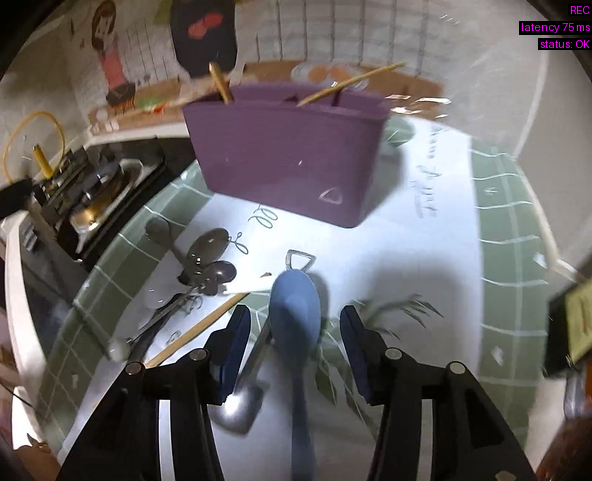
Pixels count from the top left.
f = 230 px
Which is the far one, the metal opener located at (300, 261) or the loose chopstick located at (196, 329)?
The metal opener
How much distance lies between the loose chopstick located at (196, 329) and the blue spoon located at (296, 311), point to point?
7.9 centimetres
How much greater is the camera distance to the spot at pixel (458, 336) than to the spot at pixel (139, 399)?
8.9 centimetres
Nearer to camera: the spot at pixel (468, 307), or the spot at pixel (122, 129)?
The spot at pixel (468, 307)
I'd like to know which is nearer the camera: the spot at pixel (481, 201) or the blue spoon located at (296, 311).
The blue spoon located at (296, 311)
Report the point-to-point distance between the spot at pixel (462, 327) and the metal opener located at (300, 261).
15.0 centimetres
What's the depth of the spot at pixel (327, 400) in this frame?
12.4 centimetres
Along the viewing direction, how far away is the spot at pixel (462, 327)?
14.1 centimetres
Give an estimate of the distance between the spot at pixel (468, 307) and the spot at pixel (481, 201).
14.2 centimetres
